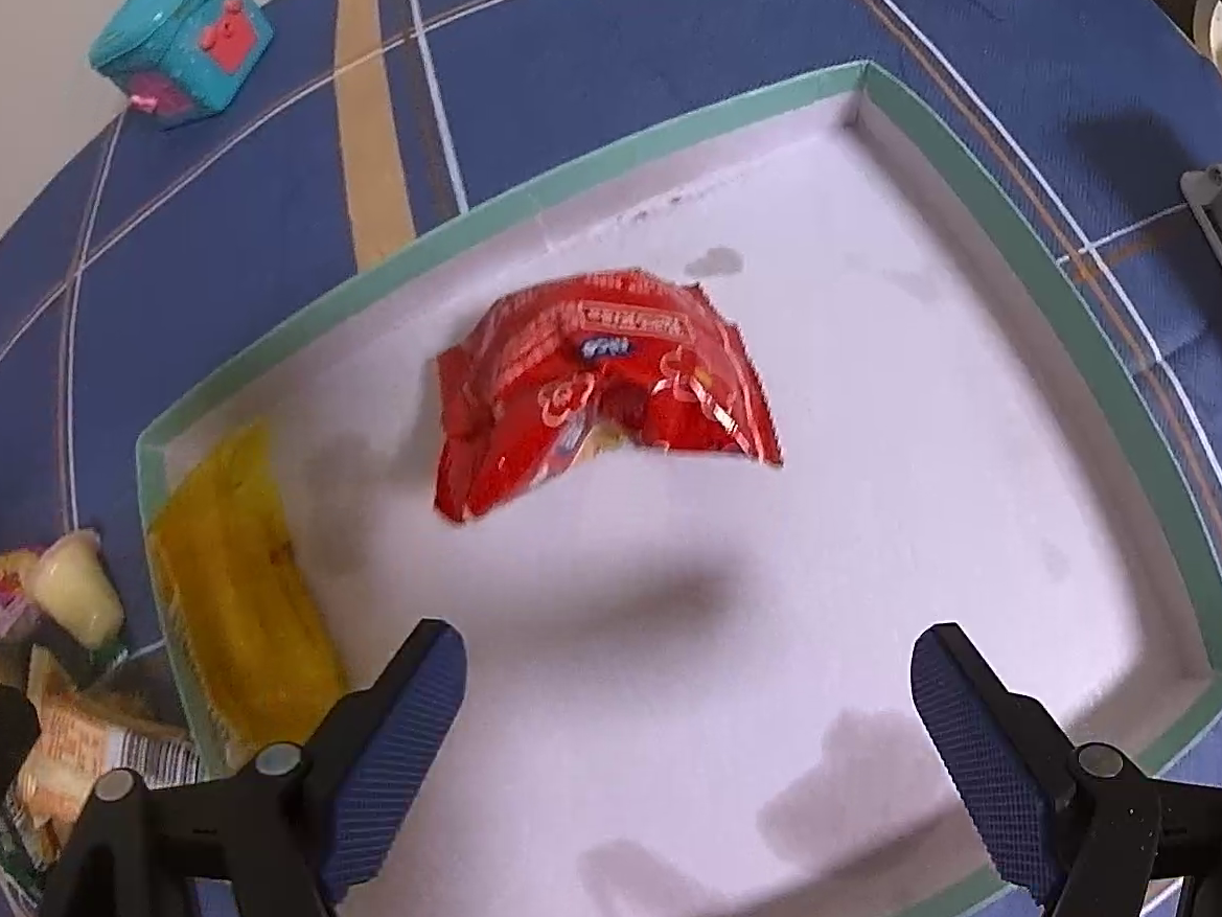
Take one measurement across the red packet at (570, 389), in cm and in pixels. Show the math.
True size ≈ 7.9 cm
Edge pixels: (440, 413), (749, 357)
Size in pixels = √((749 − 440)² + (413 − 357)²) = 314 px
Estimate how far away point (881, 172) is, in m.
0.198
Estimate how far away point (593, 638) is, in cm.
16.8
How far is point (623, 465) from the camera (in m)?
0.178
